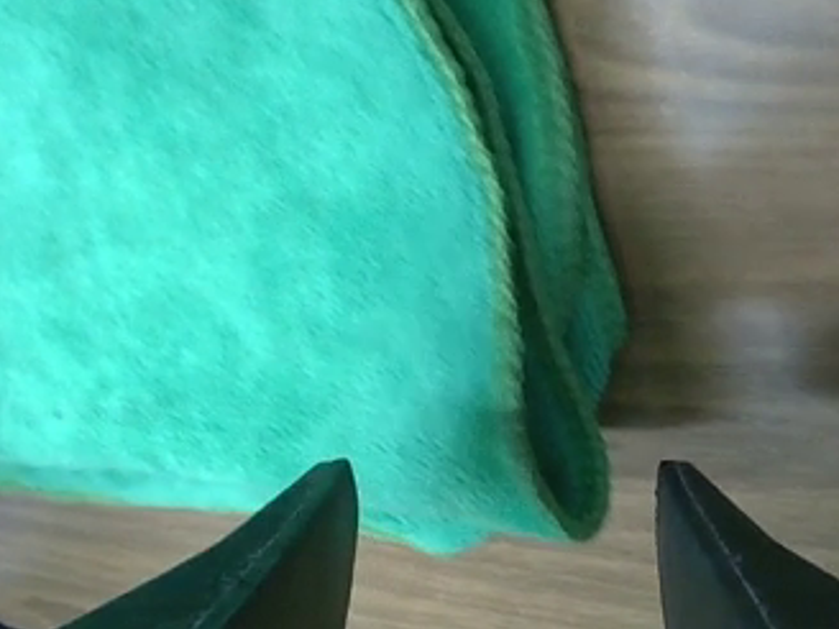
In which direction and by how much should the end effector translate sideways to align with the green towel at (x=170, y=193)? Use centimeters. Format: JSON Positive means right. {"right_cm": -7.0}
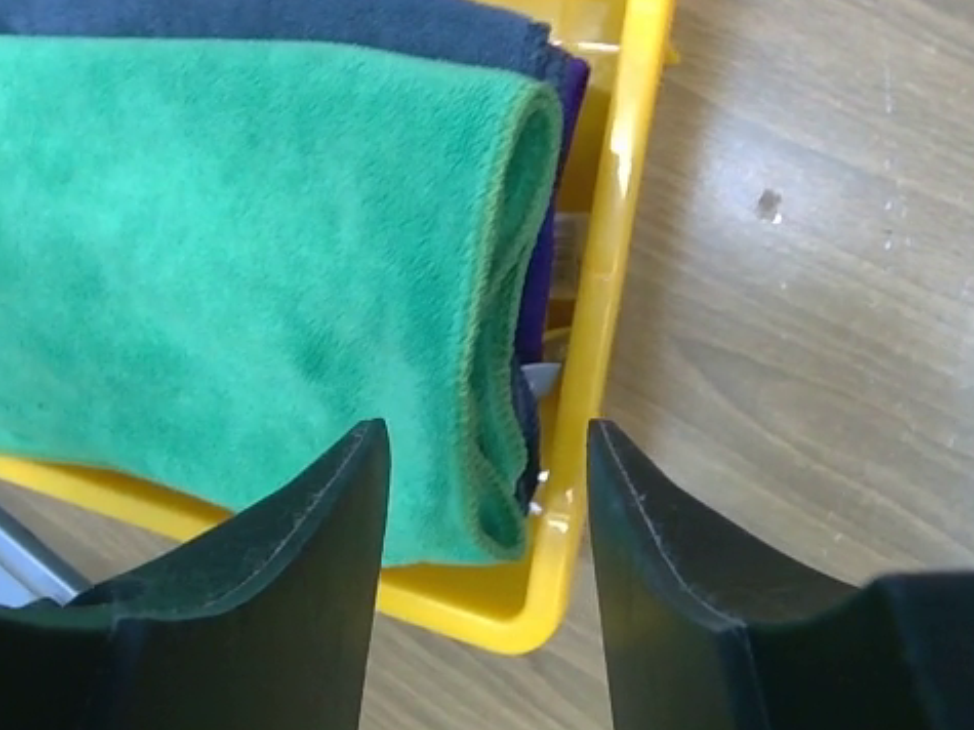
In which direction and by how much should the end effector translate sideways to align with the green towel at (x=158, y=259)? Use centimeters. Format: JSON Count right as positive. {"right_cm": -9.5}
